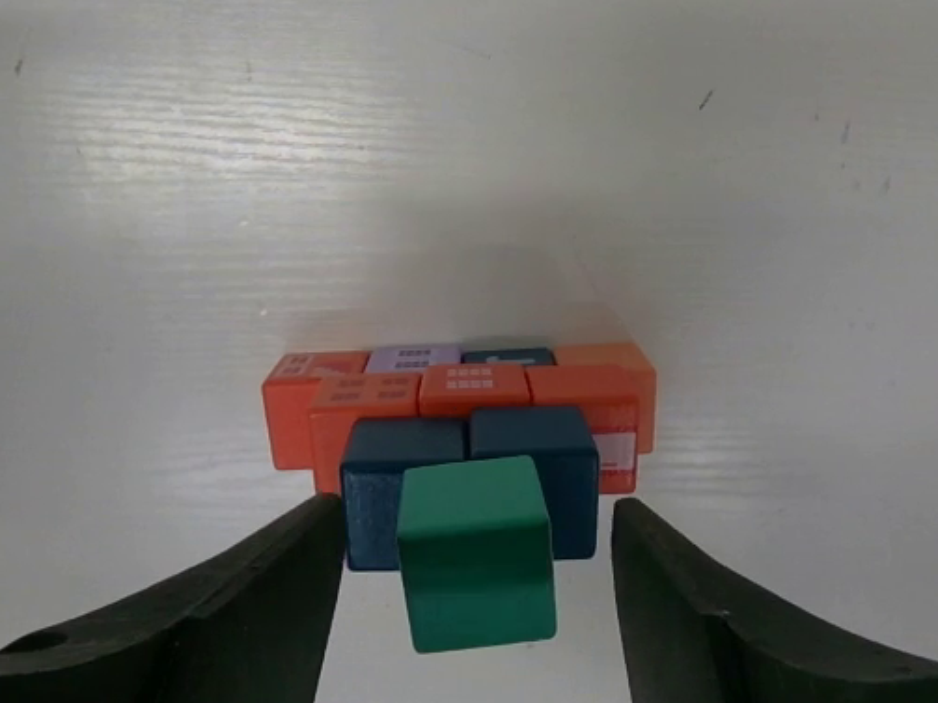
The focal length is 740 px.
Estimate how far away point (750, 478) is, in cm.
27.3
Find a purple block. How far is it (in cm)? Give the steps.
Location: (414, 358)
Edge pixels: (370, 358), (459, 358)
Size in pixels = 459 − 370 = 89 px
Actual size ≈ 2.9 cm
Distance = focal length × actual size / size in pixels = 740 × 2.9 / 89 = 24.1 cm
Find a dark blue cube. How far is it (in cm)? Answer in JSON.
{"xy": [551, 435], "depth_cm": 17.6}
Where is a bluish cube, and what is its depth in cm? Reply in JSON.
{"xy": [543, 355], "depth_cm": 24.1}
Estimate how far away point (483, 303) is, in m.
0.244
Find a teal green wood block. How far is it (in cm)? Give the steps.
Location: (476, 551)
Edge pixels: (466, 464), (486, 645)
Size in pixels = √((486 − 466)² + (645 − 464)²) = 182 px
Actual size ≈ 3.7 cm
Distance = focal length × actual size / size in pixels = 740 × 3.7 / 182 = 15.0 cm
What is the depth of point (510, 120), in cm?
22.3
